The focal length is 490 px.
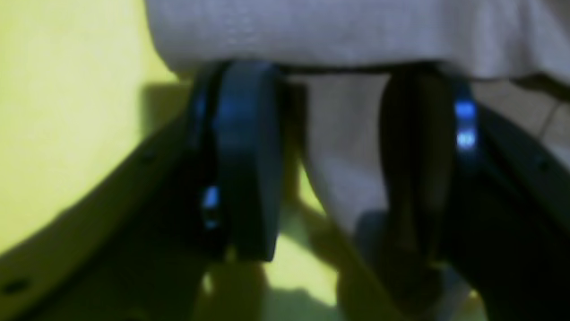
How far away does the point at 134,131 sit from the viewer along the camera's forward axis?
0.372 feet

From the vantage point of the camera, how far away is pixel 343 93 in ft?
0.340

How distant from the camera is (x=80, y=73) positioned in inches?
4.26

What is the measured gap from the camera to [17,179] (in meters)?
0.111

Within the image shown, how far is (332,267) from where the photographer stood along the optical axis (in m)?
0.130

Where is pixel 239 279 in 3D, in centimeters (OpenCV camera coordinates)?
(-1.1, 2.9, 12.7)

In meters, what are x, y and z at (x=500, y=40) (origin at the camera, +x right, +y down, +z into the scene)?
(0.050, -0.028, 0.108)

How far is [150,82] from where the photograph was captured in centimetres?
11.0

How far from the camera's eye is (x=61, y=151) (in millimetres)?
112

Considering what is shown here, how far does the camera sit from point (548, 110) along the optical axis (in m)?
0.115

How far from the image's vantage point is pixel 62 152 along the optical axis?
112 mm

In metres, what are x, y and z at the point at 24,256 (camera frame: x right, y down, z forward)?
(-0.032, 0.011, 0.066)
